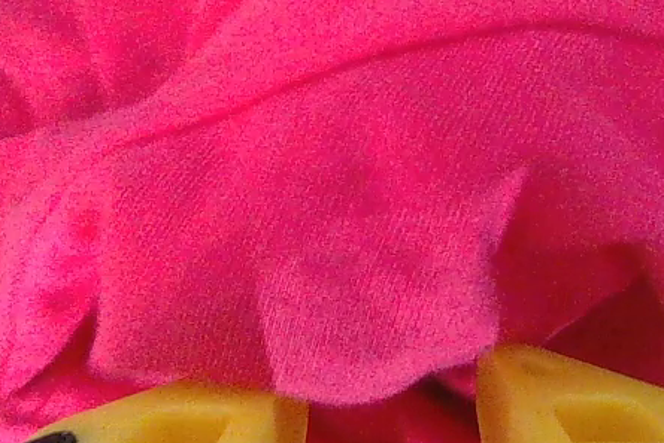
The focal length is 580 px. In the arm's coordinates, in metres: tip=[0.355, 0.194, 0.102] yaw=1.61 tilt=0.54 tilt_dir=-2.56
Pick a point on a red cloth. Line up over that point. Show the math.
Red cloth: pixel (461, 120)
Going straight down, the gripper lands at: (392, 370)
Offset right in the picture ~ 0.016 m
Offset up in the picture ~ 0.038 m
Picture right, in the arm's axes = (cos(yaw), sin(yaw)) = (cos(1.61), sin(1.61)) = (-0.039, 0.999)
Picture up, in the arm's axes = (-sin(yaw), cos(yaw)) = (-0.999, -0.039)
Move = offset right * picture right + offset up * picture up = 0.016 * (-0.039, 0.999) + 0.038 * (-0.999, -0.039) = (-0.039, 0.015) m
Target = tip + move = (0.355, 0.194) + (-0.039, 0.015) = (0.316, 0.209) m
Length of the move = sqrt((-0.039)**2 + 0.015**2) = 0.042 m
Lined up before moving (within 0.02 m)? 0.042 >= 0.02, so no
